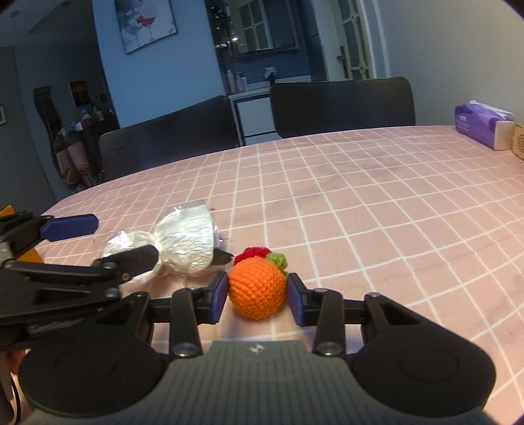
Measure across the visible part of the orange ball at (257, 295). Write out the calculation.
Physical span ≈ 3.7 cm
Edge pixels: (256, 256), (258, 319)
Span in the image = √((258 − 256)² + (319 − 256)²) = 63 px
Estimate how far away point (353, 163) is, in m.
0.360
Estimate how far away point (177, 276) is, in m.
0.212
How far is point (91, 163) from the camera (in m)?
2.416
